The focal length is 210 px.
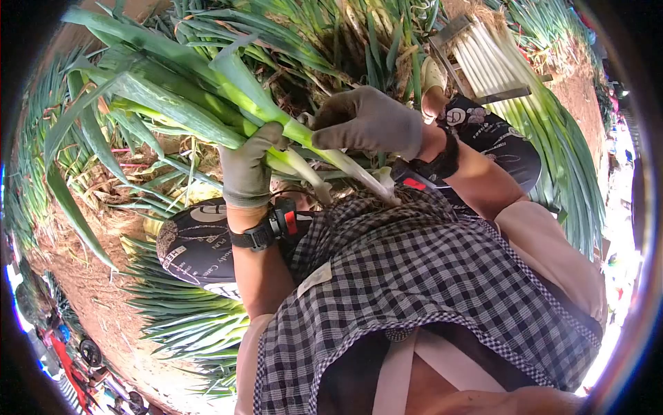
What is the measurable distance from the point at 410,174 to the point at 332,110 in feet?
0.431

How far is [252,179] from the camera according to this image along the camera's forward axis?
0.786 ft

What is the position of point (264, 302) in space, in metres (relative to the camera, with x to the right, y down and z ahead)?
(-0.097, 0.152, 0.305)

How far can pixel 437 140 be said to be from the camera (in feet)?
0.683

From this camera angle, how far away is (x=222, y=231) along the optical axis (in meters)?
0.315

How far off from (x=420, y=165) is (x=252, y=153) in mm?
208

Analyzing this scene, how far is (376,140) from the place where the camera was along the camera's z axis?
0.212 meters

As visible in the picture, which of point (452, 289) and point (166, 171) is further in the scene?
point (166, 171)

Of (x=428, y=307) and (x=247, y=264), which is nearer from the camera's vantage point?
(x=428, y=307)

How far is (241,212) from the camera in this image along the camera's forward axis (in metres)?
0.260

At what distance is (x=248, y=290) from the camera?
0.976ft

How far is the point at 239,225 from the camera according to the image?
0.873 ft

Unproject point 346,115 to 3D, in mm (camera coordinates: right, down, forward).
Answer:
(24, -105, 229)

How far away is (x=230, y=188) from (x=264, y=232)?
78 mm

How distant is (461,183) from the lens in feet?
0.800

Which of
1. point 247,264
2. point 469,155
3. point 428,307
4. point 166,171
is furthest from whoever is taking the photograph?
point 166,171

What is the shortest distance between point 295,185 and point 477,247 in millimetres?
554

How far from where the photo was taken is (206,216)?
31.1 centimetres

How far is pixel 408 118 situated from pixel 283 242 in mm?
251

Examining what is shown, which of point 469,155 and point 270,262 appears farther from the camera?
point 270,262

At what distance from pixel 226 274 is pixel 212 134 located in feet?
0.784

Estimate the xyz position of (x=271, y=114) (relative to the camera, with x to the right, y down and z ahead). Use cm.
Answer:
(-5.9, -10.0, 20.9)

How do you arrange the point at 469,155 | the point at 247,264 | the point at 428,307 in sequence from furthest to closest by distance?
the point at 247,264
the point at 469,155
the point at 428,307
